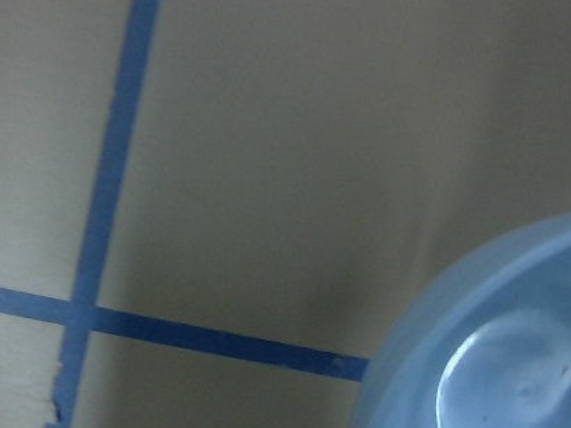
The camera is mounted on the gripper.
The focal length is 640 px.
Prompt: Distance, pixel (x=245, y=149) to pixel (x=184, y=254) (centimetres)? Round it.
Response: 5 centimeters

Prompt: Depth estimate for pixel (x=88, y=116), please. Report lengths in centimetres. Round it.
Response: 24 centimeters

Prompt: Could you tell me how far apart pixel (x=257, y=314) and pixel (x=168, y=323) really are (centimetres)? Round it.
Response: 3 centimeters

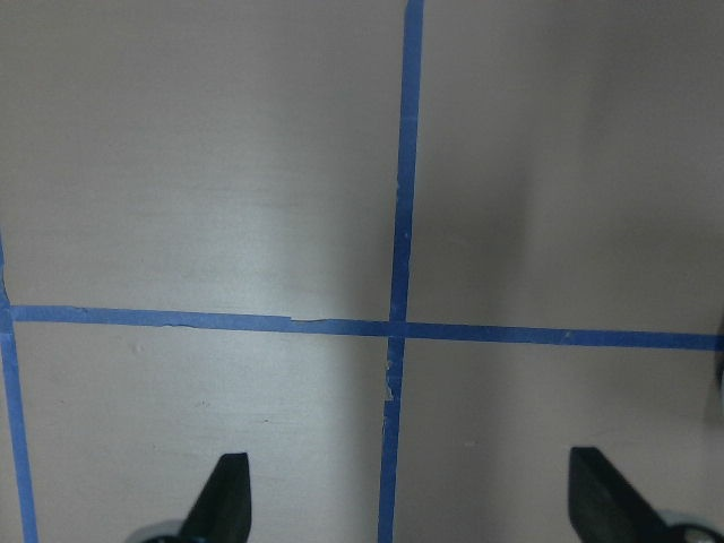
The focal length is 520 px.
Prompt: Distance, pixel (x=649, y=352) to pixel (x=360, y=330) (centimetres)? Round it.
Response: 17 centimeters

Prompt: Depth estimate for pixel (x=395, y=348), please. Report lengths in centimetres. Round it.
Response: 32 centimeters

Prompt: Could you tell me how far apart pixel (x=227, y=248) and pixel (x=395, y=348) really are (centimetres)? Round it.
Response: 12 centimeters

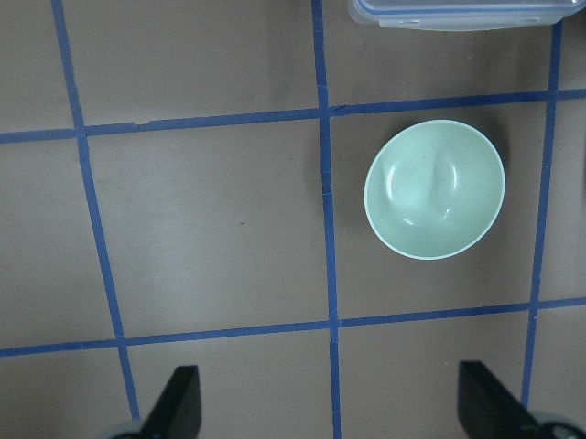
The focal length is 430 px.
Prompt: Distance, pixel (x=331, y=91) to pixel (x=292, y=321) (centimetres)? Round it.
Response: 26 centimeters

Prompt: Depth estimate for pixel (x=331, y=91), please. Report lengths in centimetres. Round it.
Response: 43 centimeters

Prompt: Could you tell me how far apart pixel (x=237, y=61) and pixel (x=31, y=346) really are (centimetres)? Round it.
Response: 39 centimeters

